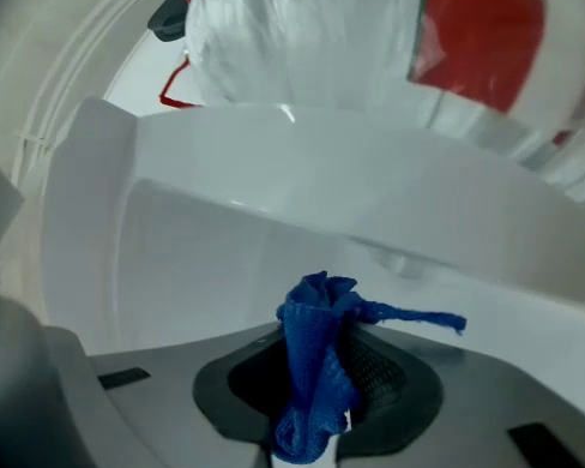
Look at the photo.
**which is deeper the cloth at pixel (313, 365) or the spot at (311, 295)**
The spot at (311, 295)

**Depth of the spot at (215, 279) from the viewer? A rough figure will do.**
251 millimeters

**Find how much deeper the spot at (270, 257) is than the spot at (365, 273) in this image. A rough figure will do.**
34 millimeters

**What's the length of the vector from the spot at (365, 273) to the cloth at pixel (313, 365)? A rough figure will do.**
147 millimeters

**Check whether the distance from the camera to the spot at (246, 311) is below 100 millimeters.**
No

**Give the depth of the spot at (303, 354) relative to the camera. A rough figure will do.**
78 millimeters

